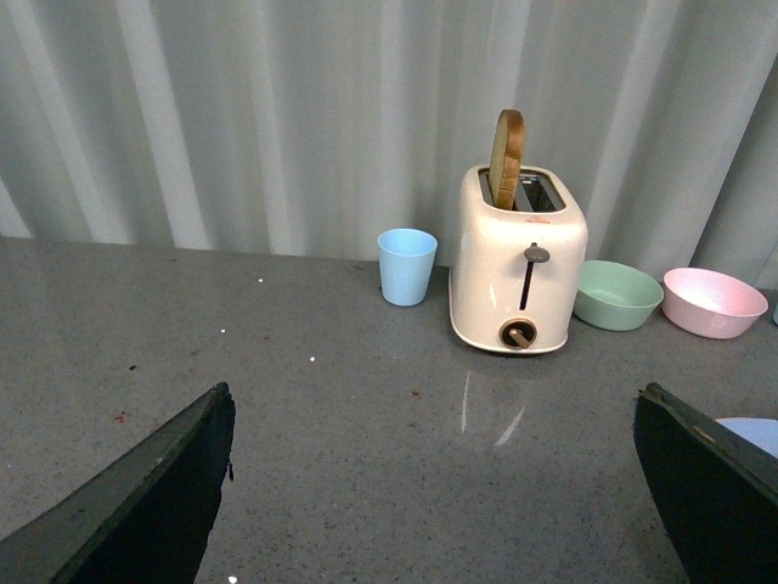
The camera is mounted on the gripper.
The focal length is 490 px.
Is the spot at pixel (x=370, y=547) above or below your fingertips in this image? below
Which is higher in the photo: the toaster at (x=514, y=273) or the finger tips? the toaster at (x=514, y=273)
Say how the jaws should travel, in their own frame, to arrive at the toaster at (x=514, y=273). right 0.122 metres / down 0.157 metres / forward 0.368 metres
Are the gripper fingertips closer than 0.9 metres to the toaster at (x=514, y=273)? yes
